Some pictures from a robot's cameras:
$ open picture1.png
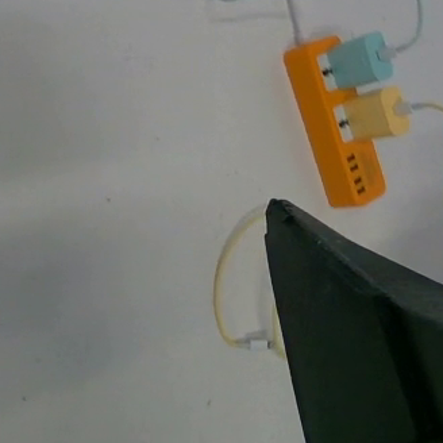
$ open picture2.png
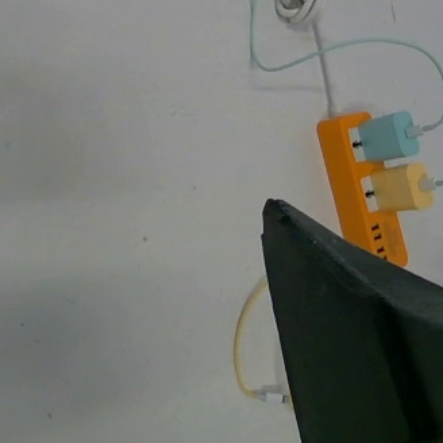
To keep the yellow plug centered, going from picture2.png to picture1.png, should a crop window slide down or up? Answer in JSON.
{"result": "up"}
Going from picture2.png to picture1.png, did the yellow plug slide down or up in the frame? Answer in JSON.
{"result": "up"}
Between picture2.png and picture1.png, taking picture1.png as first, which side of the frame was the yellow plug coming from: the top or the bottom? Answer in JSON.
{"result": "the top"}
